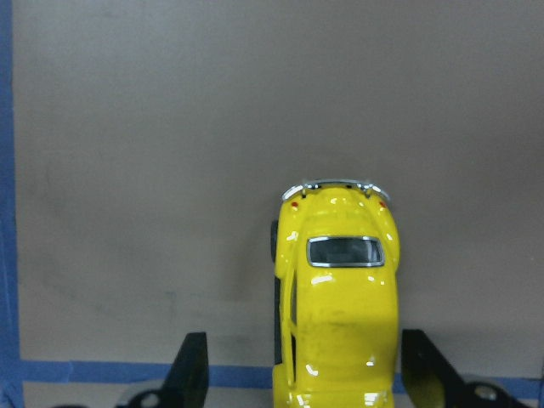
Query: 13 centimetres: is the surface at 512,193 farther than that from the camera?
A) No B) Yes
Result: B)
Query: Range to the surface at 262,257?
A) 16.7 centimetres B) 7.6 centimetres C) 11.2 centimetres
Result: A)
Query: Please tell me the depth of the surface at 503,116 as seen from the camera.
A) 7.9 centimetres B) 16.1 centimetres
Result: B)
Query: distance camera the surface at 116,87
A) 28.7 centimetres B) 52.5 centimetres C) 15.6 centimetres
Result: C)
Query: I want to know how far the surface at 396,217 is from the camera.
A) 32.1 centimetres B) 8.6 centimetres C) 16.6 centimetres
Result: C)
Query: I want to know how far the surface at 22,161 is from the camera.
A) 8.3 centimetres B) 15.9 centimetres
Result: B)
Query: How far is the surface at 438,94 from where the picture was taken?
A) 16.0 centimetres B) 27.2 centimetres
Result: A)
